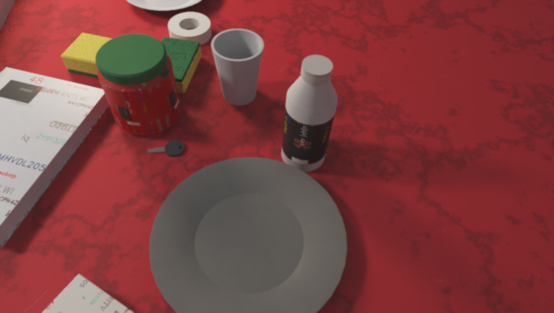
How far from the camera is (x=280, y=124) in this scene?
1.709 ft

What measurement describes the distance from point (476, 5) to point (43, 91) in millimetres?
733

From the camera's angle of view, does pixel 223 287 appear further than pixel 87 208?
No

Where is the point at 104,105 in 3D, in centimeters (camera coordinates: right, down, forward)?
(-22.8, -6.7, 51.9)

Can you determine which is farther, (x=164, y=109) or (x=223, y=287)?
(x=164, y=109)

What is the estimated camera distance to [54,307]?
0.341 meters

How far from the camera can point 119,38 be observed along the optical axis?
1.504ft

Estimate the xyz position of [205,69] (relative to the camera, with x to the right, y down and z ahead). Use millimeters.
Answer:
(-106, -129, 582)

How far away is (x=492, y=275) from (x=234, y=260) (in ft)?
0.874

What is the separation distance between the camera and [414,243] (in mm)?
424

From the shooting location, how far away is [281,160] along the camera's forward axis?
19.08 inches

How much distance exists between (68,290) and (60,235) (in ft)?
0.269

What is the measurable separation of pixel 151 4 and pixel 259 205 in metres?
0.436

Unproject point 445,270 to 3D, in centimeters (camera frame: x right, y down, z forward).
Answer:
(17.5, 11.8, 40.7)

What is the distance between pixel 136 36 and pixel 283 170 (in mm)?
235

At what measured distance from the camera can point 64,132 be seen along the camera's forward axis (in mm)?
467

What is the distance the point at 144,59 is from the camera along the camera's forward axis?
0.437 m

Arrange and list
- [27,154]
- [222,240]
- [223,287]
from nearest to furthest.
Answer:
[223,287] < [222,240] < [27,154]

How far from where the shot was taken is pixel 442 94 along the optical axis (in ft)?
1.877

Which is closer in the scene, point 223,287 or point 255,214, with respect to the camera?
point 223,287

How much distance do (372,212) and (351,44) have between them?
1.025 feet

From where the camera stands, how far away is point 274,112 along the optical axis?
0.534 meters

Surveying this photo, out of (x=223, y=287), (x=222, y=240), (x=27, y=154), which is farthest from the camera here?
(x=27, y=154)
